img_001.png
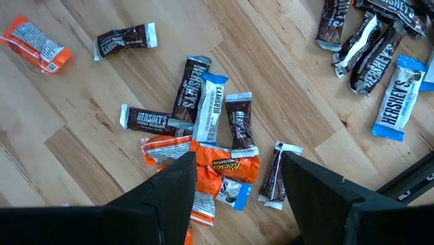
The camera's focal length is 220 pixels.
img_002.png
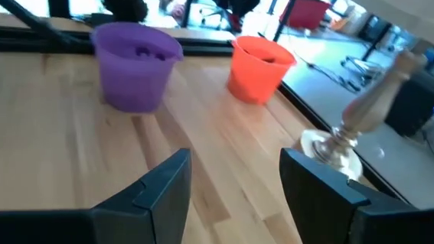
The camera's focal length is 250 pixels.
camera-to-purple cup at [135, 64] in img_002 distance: 384mm
